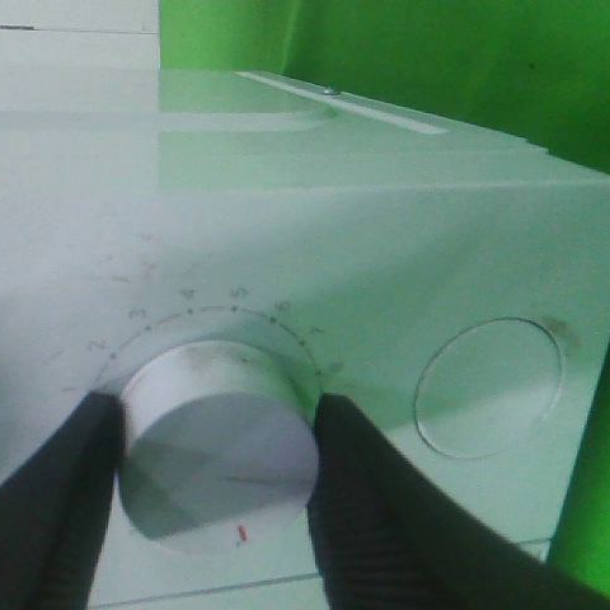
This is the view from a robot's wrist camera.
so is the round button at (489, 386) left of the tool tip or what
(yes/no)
No
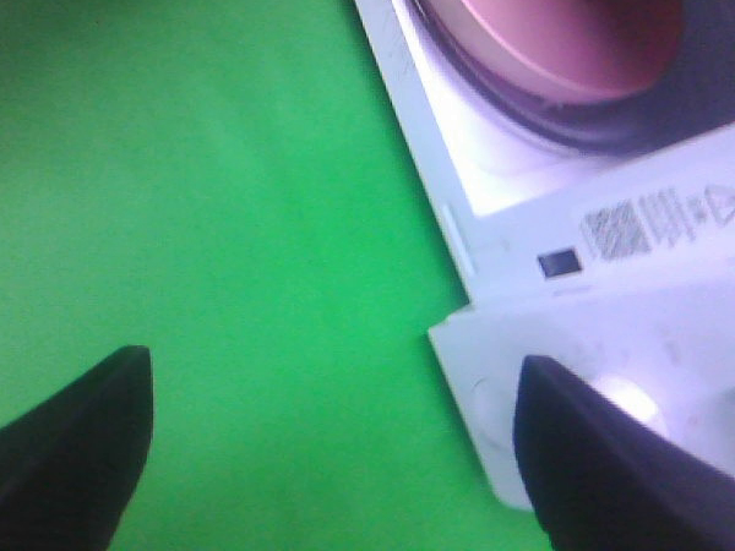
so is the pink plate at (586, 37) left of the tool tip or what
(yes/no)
No
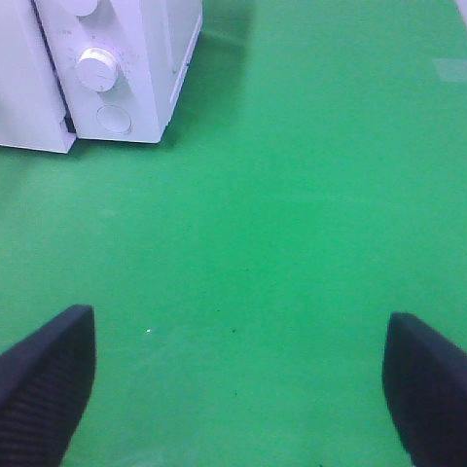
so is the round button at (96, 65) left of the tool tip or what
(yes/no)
Yes
